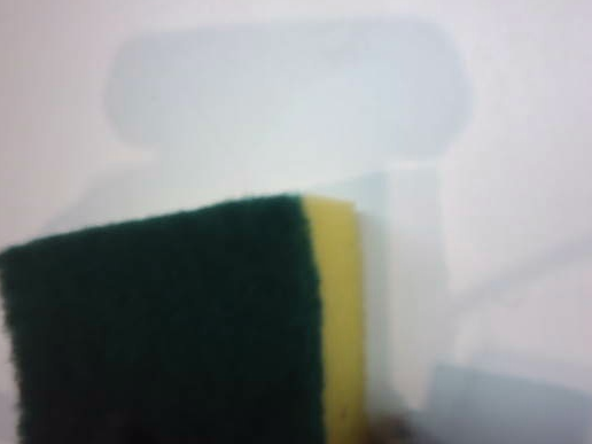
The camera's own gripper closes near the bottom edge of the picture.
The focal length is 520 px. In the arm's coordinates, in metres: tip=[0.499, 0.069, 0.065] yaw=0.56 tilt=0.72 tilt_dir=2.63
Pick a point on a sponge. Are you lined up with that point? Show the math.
Sponge: pixel (188, 342)
Going straight down, the gripper lands at: (265, 426)
Offset right in the picture ≈ -0.007 m
Offset up in the picture ≈ 0.016 m
Picture right, in the arm's axes = (cos(yaw), sin(yaw)) = (cos(0.56), sin(0.56)) = (0.847, 0.531)
Picture up, in the arm's axes = (-sin(yaw), cos(yaw)) = (-0.531, 0.847)
Move = offset right · picture right + offset up · picture up = -0.007 · (0.847, 0.531) + 0.016 · (-0.531, 0.847) = (-0.014, 0.010) m
Goal = tip + move = (0.499, 0.069) + (-0.014, 0.010) = (0.485, 0.079) m
Length of the move = √((-0.014)² + 0.010²) = 0.017 m
Lined up (within 0.02 m)? 0.017 < 0.02, so yes
